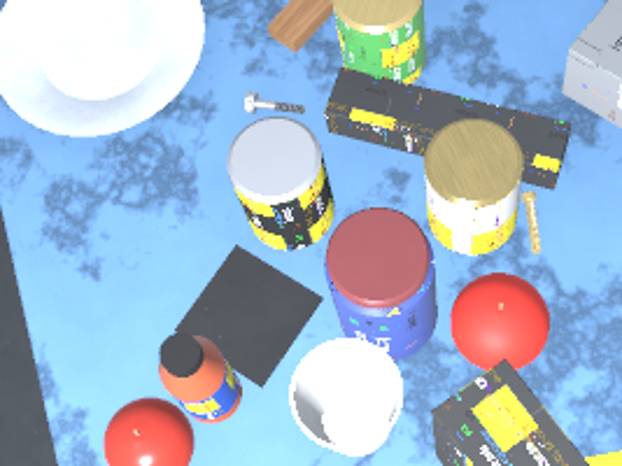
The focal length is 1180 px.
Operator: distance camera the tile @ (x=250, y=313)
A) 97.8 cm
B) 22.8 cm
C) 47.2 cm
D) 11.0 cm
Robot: A
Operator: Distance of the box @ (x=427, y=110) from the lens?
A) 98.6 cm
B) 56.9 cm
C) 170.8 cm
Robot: A
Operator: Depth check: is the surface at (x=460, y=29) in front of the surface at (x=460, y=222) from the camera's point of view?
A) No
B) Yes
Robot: A
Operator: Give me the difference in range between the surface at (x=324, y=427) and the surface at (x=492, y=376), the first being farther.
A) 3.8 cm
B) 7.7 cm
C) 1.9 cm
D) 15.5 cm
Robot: D
